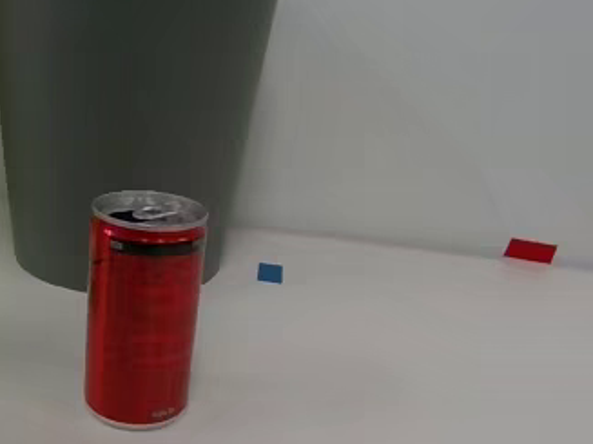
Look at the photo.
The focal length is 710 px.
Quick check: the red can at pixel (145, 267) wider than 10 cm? no
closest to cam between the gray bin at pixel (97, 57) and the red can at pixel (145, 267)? red can
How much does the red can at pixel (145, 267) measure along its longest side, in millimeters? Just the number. 112
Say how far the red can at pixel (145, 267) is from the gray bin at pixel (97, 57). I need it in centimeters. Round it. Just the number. 17
